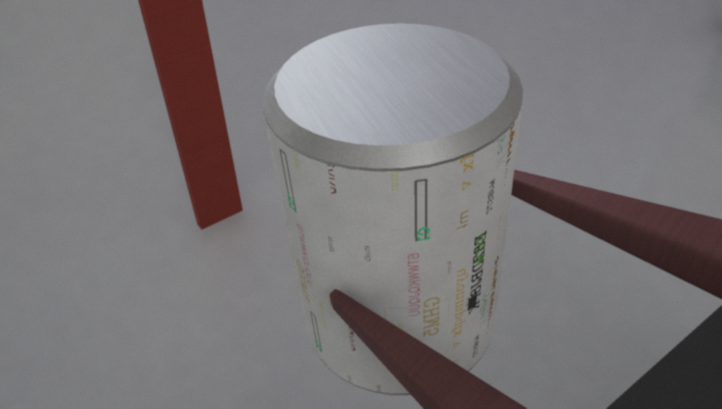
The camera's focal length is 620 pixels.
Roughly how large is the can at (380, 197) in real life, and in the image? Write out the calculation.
True size ~ 12.5 cm
Edge pixels: (357, 386), (402, 24)
Apparent size = sqrt((402 - 357)**2 + (386 - 24)**2) = 365 px
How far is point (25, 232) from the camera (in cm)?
207.3
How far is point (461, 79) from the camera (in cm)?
17.0
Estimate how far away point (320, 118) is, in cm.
16.1
